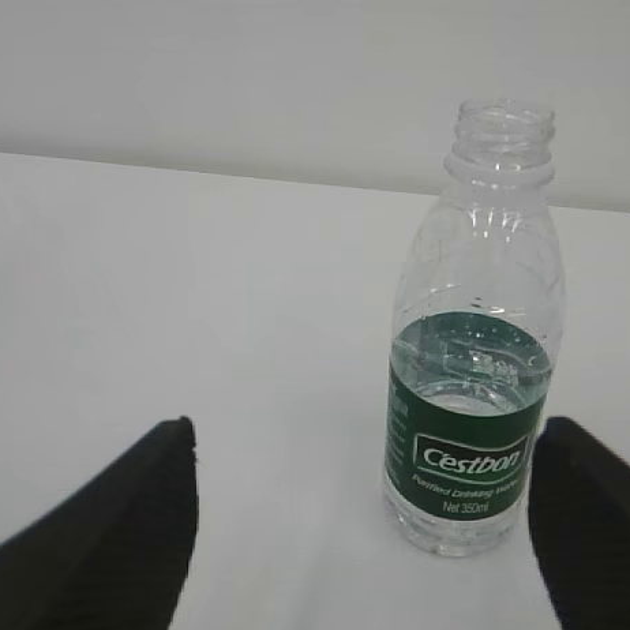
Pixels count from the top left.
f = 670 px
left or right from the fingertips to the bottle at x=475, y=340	right
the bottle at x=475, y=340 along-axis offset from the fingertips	9 cm
